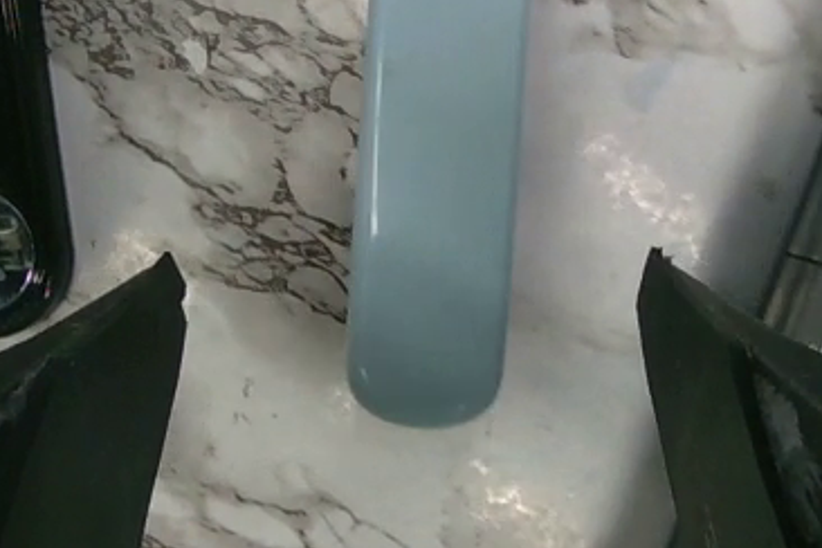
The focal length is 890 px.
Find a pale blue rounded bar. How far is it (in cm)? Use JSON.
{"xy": [441, 129], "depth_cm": 14.9}
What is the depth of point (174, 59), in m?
0.191
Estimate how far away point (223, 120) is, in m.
0.193
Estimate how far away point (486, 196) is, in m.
0.149
